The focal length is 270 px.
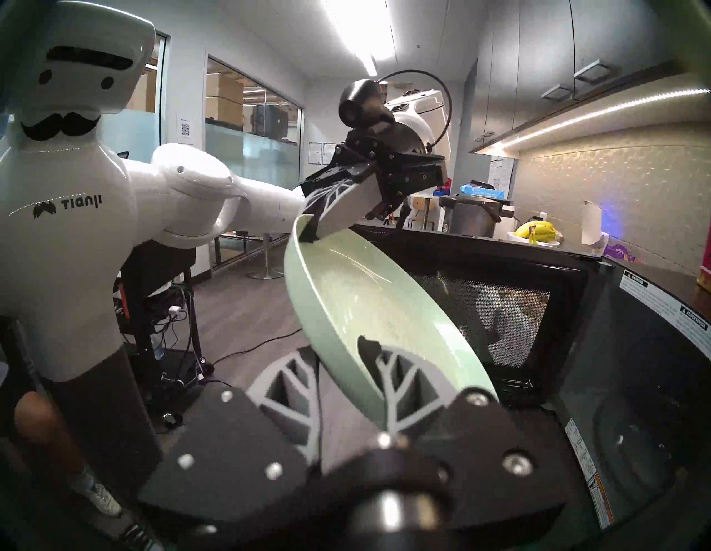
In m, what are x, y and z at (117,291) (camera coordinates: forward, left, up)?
(1.136, 1.113, -0.109)

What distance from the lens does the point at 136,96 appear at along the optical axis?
6.567ft

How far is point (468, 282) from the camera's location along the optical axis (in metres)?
0.43

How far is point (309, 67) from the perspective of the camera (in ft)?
13.74

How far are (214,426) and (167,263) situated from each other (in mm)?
1341

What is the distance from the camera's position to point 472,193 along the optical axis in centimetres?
159.1

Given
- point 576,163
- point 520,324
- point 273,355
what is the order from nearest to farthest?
point 520,324
point 576,163
point 273,355

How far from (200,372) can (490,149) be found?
218.0 cm

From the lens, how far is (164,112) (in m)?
2.12

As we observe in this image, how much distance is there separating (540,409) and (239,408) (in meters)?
0.59

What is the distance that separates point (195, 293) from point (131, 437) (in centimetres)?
282.8

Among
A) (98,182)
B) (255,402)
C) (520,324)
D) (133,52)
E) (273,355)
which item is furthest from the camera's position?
(273,355)

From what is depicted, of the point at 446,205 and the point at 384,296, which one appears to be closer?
the point at 384,296

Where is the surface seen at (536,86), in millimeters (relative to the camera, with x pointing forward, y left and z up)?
(690, -556, 549)

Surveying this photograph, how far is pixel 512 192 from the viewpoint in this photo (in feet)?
6.04

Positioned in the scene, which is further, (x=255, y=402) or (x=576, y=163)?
(x=576, y=163)

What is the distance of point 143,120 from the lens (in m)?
2.02

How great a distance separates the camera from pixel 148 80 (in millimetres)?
2019

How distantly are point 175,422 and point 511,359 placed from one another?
151.8 cm

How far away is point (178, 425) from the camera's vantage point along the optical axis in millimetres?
1215

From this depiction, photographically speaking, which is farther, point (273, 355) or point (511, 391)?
point (273, 355)

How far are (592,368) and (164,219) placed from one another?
0.71m

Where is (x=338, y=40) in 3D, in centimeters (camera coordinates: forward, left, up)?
(327.6, 17.7, 308.5)
